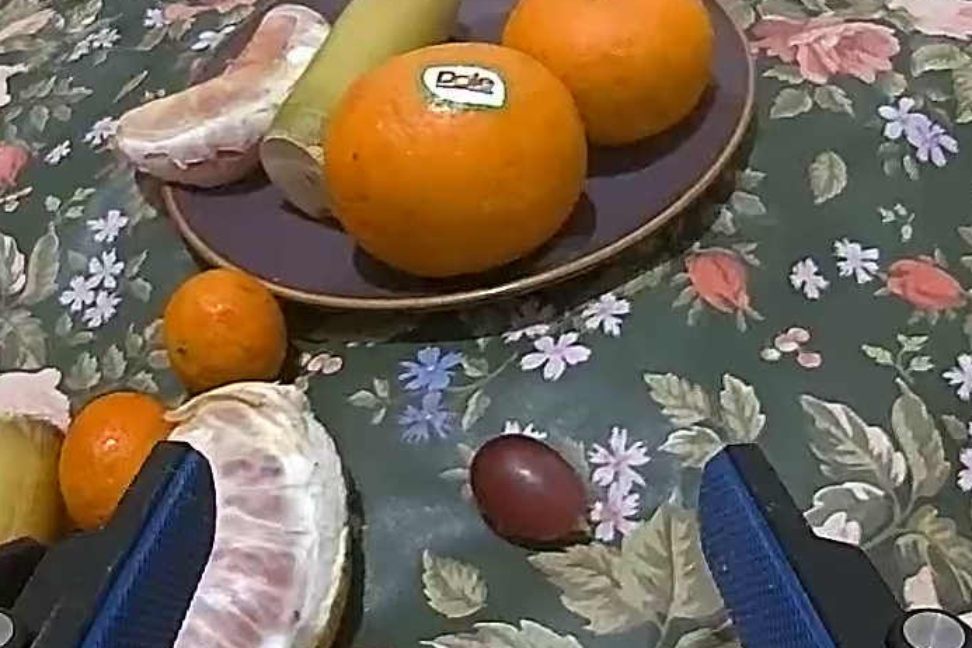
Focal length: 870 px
Comparing the orange @ <457, 149> with the long yellow-green fruit @ <410, 3>, the nearer to the camera is the orange.
A string stretched from the orange @ <457, 149> to the plate @ <636, 187> would measure 6 cm.
Along the camera's viewing axis, the peeled pomelo wedge @ <270, 592> is 16 cm out.
To grasp the orange @ <457, 149>, the gripper must open about 6 cm.
